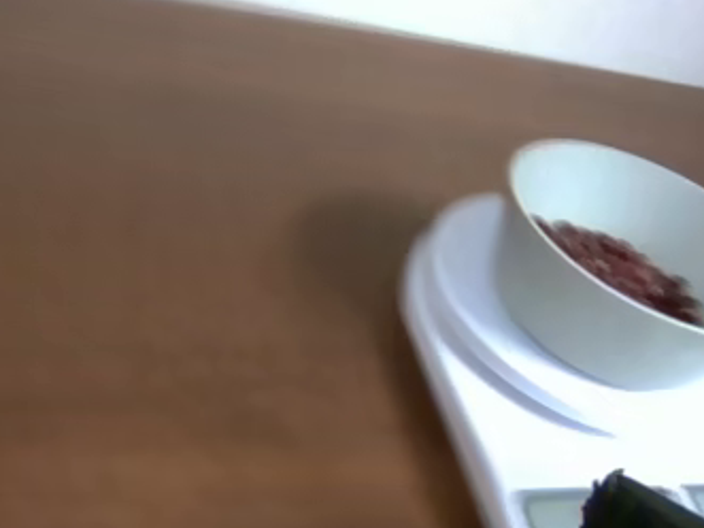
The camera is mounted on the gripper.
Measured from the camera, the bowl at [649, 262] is 339 mm away.
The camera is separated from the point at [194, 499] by 231 mm.
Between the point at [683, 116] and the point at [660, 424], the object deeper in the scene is the point at [683, 116].
